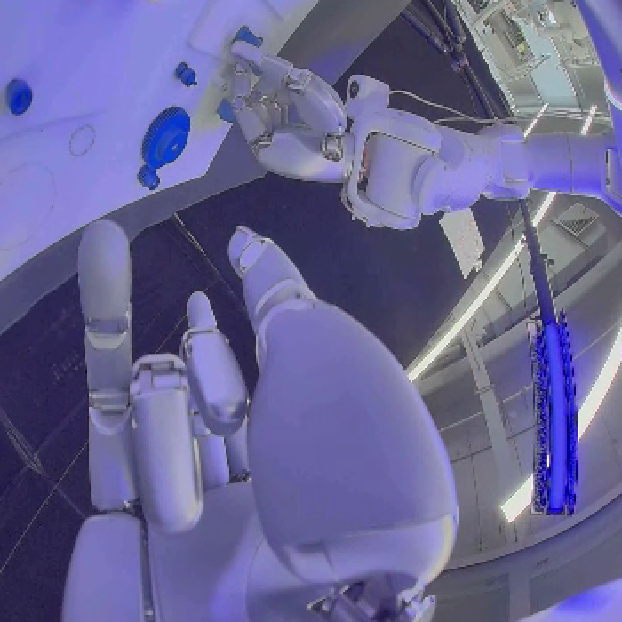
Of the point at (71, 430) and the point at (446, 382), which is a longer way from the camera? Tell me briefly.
The point at (446, 382) sits farther back.
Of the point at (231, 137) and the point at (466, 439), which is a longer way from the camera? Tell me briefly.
The point at (466, 439) sits farther back.
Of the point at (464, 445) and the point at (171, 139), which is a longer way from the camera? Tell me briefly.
The point at (464, 445) sits farther back.
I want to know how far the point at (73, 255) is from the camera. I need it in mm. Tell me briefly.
Maybe 182 millimeters.
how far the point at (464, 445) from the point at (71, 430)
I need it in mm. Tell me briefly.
3306 millimeters or so.
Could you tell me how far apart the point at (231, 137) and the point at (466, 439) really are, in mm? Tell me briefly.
~3150 millimeters
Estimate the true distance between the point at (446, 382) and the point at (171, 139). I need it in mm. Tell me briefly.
The distance is about 3195 millimeters.
